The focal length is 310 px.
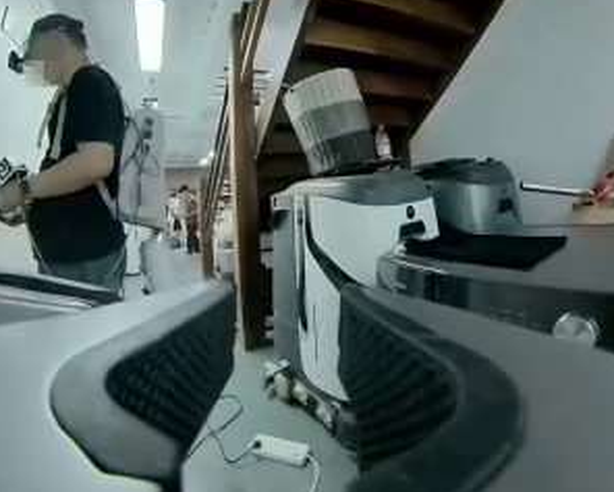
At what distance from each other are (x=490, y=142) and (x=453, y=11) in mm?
862

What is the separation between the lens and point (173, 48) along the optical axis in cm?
237.7

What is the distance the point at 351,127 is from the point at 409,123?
1195mm

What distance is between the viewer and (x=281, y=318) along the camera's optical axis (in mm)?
1540

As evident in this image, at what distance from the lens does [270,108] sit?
5.409ft

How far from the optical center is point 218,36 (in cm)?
226.1

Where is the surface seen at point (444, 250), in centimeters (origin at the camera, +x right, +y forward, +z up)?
(32.9, 74.7, -2.2)

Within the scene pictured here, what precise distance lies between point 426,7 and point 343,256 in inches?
56.78

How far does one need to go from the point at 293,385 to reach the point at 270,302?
71.4 centimetres

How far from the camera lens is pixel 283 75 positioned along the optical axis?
1.429m

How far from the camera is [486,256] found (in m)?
0.639

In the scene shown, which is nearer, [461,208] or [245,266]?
[461,208]

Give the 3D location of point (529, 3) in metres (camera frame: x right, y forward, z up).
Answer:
(1.349, 1.222, 1.266)

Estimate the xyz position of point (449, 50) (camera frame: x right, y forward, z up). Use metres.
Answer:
(1.014, 1.752, 1.259)

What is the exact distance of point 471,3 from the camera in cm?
143.0

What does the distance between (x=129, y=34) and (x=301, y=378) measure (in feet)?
9.067

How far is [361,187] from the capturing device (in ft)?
3.721

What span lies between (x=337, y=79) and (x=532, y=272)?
1.042 m

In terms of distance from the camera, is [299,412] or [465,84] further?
[465,84]

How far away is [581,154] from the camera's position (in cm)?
134.8

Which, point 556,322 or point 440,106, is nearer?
point 556,322
